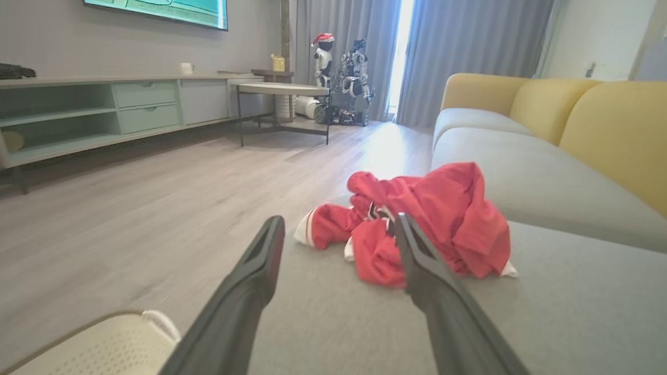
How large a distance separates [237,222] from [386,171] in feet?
3.59

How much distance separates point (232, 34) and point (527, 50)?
3.21m

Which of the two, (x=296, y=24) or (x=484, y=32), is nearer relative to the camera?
(x=484, y=32)

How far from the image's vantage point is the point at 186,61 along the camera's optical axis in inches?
91.48

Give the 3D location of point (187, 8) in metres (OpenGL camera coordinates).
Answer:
(-1.133, 1.394, -2.170)

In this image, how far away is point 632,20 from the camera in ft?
4.82

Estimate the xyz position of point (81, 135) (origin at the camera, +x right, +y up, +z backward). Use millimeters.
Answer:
(-1461, 304, -1585)

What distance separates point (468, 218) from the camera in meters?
0.29

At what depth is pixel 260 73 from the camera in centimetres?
290.8

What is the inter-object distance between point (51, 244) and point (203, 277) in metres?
0.60

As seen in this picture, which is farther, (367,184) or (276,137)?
(276,137)

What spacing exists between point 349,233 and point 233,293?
12.71 inches

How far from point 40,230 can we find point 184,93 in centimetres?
128.9

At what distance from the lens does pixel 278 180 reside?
1.61 m

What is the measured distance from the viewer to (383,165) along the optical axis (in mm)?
2029

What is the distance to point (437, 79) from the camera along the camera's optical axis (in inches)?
138.13

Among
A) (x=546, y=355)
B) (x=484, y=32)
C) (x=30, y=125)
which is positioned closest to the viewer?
(x=546, y=355)

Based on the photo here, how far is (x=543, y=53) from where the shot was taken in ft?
9.48

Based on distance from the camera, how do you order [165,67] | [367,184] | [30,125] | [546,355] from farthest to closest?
[165,67] > [30,125] > [367,184] > [546,355]

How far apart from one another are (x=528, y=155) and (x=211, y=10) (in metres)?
2.65

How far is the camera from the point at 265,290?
0.265 ft

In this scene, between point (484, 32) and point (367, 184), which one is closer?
point (367, 184)

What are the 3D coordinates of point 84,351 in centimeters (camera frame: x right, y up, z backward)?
(-47.6, -31.2, -49.5)
